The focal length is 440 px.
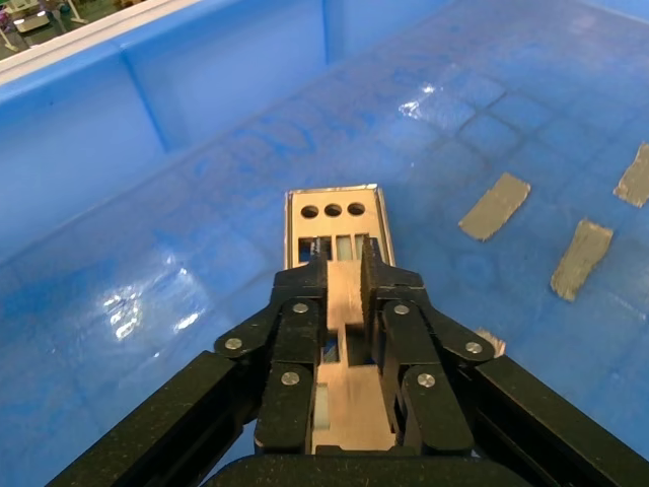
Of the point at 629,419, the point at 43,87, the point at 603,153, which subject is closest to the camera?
the point at 629,419

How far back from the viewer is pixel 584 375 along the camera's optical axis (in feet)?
0.509

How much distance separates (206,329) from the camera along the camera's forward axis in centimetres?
17.4

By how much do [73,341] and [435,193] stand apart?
16.9 centimetres

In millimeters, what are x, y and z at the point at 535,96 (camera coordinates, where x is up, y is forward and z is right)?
(82, 246, 118)

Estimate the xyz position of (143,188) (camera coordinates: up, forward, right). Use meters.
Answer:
(0.028, 0.219, -0.090)

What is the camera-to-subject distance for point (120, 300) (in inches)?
7.24

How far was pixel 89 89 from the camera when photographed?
183mm

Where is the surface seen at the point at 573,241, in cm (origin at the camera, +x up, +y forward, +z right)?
(0.1, 18.9, 10.7)

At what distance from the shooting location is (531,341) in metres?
0.164

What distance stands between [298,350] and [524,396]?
0.162ft

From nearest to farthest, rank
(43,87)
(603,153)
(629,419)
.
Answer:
(629,419) < (43,87) < (603,153)

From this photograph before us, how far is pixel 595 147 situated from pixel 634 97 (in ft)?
0.168

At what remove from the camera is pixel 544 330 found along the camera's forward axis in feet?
0.545

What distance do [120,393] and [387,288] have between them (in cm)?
10.7

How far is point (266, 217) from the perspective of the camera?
0.205 metres

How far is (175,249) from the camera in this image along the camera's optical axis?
0.648ft

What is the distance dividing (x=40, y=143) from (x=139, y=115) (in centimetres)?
4.3

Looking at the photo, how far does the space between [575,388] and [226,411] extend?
0.123m

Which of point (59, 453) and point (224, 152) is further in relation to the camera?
point (224, 152)

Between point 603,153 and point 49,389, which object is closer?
point 49,389

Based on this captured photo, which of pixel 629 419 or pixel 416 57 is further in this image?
pixel 416 57

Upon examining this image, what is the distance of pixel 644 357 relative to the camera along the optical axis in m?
0.158
